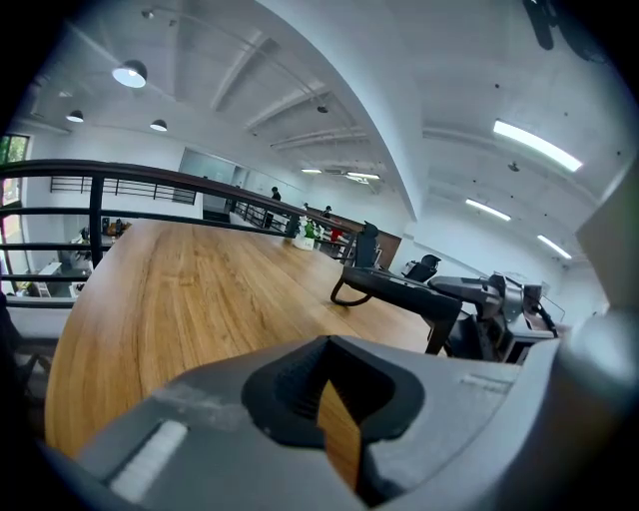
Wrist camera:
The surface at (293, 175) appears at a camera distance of 6.15 m.
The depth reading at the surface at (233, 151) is 4.35 m.
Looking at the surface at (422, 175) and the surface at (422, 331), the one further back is the surface at (422, 175).
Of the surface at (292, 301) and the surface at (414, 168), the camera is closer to the surface at (292, 301).
